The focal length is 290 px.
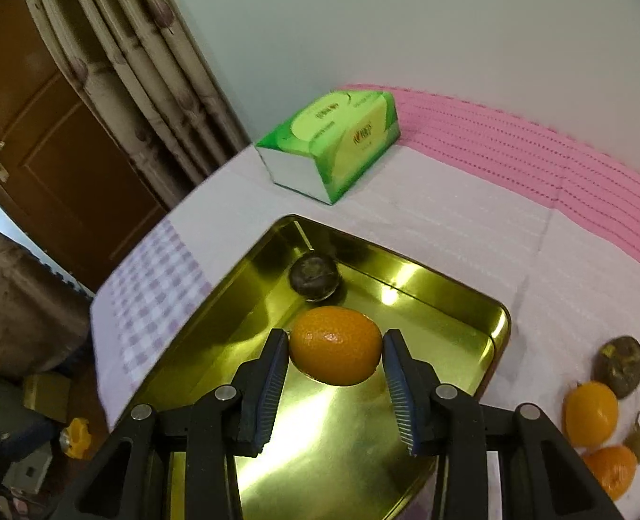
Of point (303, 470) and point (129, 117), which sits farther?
point (129, 117)

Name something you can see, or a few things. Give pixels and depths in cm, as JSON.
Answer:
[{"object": "gold tin tray", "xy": [441, 287], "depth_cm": 15.6}, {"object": "orange fruit", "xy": [336, 345], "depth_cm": 10.7}, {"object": "dark brown fruit", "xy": [314, 276], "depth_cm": 20.8}, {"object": "green tissue box", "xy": [332, 143], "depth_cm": 24.7}]

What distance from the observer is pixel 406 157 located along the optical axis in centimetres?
28.9

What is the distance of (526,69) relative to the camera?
0.707 ft

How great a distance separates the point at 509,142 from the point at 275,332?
313mm

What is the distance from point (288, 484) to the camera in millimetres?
146

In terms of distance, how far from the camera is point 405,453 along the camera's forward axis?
0.138 meters

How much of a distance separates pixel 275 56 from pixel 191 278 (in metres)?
0.561

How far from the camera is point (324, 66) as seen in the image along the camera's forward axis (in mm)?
480

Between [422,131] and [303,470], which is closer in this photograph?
[303,470]

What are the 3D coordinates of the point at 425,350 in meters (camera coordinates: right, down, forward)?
(0.067, 0.058, 0.170)

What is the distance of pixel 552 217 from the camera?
0.188 m

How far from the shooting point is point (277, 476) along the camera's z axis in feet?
0.495

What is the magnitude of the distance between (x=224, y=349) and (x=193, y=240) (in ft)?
0.527

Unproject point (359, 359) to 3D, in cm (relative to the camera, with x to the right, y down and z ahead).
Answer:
(1.5, 3.8, 10.6)

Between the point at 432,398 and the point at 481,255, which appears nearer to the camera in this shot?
the point at 432,398

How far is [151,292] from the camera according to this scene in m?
0.296

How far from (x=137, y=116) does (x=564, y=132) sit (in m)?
1.138
